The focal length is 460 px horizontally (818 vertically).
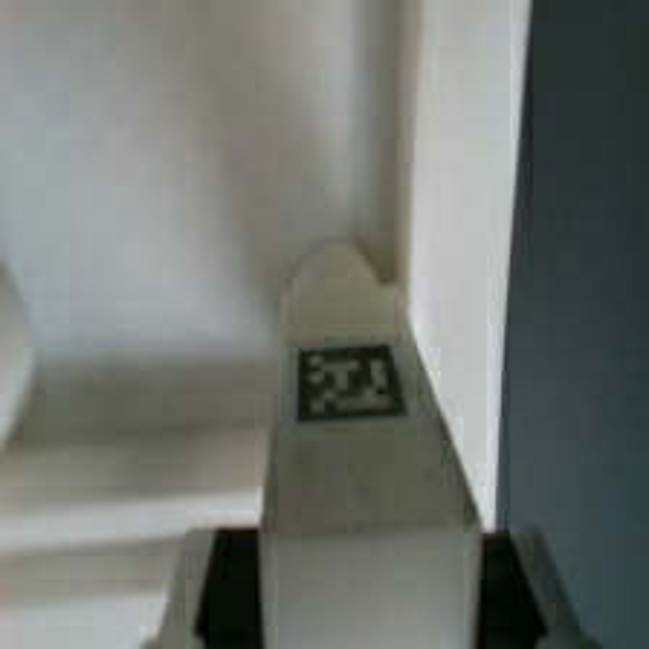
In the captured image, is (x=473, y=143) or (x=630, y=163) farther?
(x=630, y=163)

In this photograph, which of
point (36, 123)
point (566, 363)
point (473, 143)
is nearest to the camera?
point (473, 143)

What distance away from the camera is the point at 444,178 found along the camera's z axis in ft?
0.395

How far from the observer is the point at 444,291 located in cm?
12.6

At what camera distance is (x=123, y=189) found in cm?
14.4

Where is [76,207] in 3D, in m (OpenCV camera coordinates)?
(-0.079, -0.020, 0.144)

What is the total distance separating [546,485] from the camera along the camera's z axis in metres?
0.171

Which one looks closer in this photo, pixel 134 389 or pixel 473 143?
pixel 473 143

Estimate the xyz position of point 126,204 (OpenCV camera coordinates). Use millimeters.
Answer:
(-64, -20, 145)

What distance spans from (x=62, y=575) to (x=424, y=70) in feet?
0.435

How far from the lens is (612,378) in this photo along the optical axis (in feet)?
0.541

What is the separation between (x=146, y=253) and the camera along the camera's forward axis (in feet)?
0.484

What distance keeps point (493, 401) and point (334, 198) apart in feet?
0.195

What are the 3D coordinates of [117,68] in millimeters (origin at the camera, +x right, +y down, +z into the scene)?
(-63, -42, 138)

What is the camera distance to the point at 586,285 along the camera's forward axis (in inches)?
6.22

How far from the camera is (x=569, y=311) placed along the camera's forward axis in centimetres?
15.9

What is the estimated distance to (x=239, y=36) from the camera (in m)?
0.137

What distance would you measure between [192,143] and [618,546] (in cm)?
17.7

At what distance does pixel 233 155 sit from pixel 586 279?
0.121 meters

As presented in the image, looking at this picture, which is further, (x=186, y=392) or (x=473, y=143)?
(x=186, y=392)

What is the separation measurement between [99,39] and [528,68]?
13.1cm

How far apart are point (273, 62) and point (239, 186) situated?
24 millimetres

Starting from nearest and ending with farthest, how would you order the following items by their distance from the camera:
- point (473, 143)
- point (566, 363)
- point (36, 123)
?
1. point (473, 143)
2. point (36, 123)
3. point (566, 363)
